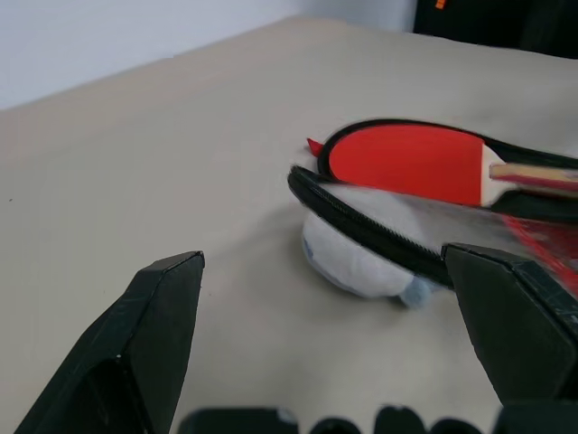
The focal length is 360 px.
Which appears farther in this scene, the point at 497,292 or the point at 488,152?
the point at 488,152

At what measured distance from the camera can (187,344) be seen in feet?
0.286

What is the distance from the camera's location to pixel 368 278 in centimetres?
18.7

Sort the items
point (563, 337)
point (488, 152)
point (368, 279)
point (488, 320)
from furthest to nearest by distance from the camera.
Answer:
point (488, 152)
point (368, 279)
point (488, 320)
point (563, 337)

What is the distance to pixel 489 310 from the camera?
80 mm

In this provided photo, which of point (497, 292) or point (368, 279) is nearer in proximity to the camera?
point (497, 292)

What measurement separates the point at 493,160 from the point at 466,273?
25.2 centimetres

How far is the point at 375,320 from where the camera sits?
207 mm

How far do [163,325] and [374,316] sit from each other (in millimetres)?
161

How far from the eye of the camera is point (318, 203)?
14.3 centimetres

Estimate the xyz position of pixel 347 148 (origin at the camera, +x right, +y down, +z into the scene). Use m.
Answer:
(0.055, -0.067, 0.337)

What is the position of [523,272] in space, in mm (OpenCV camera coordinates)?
(48, 11, 72)

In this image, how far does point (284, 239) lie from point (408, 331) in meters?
0.103

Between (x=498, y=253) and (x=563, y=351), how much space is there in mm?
28

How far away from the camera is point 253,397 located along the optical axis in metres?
0.172

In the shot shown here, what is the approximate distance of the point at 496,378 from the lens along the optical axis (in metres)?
0.078

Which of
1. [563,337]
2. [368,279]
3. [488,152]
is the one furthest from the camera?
[488,152]

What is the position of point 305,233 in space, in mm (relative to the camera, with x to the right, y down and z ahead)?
(9, 8, 202)

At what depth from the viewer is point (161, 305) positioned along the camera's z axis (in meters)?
0.072

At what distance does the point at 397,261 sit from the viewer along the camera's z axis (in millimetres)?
121

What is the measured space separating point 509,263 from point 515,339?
16mm

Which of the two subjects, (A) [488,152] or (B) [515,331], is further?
(A) [488,152]

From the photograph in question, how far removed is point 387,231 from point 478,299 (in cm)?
4.2
